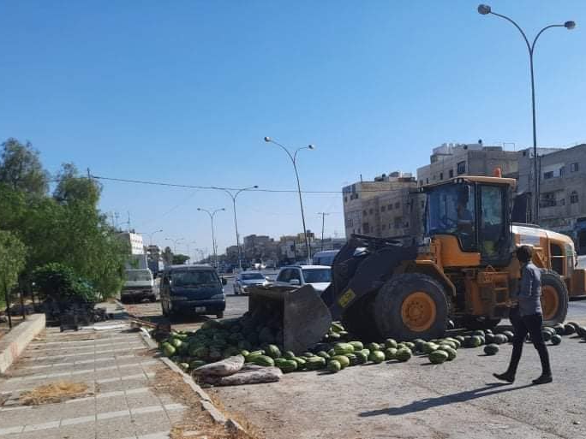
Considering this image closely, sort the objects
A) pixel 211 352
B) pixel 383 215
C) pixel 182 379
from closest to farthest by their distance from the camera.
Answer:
pixel 182 379, pixel 211 352, pixel 383 215

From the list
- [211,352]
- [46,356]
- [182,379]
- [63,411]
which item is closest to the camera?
[63,411]

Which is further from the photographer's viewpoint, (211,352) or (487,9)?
(487,9)

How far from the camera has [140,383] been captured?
725cm

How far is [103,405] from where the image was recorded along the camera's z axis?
620 cm

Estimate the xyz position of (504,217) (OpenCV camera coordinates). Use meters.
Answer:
(4.26, -0.03, 10.96)

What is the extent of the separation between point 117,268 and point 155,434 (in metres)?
20.9

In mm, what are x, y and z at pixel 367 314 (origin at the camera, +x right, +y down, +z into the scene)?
(1418, 1818, 10419)

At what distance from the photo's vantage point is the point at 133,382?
7420mm

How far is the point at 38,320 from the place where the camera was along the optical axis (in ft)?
48.4

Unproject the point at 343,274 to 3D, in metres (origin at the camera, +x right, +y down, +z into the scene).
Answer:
(0.98, 1.07, 10.68)

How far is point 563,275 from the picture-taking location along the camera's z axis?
1213 centimetres

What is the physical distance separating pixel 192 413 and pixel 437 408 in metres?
2.55

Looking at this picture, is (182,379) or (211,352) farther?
(211,352)

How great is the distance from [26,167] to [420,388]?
4068 centimetres

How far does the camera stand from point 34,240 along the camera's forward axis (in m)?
22.6

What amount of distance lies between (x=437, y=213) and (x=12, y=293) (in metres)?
17.6

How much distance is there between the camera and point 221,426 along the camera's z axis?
503cm

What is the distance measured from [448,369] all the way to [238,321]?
460cm

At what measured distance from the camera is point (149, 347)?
10.9 m

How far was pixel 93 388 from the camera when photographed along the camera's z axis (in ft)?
23.5

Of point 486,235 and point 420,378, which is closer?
point 420,378

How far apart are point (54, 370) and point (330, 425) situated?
5.57m
